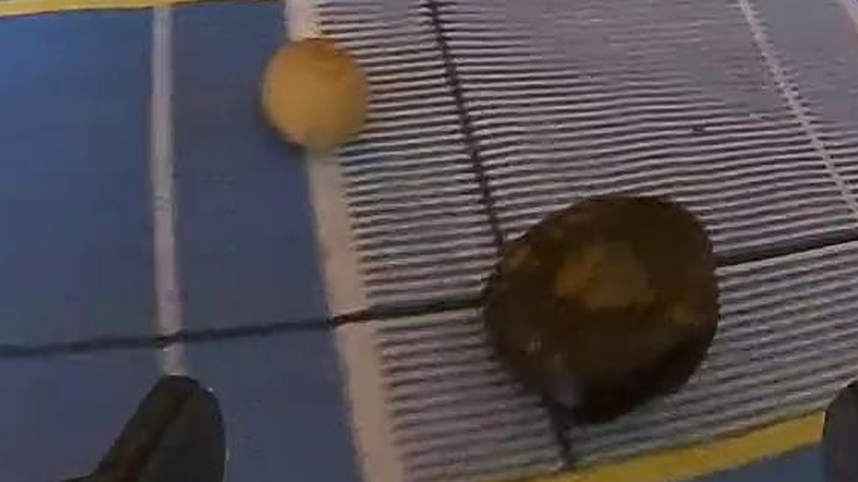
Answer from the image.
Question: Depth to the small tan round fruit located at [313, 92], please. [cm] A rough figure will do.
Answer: In this image, the depth of the small tan round fruit located at [313, 92] is roughly 21 cm.

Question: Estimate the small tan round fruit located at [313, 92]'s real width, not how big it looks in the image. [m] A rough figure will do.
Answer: Width-wise, the small tan round fruit located at [313, 92] comes in at 0.03 m.

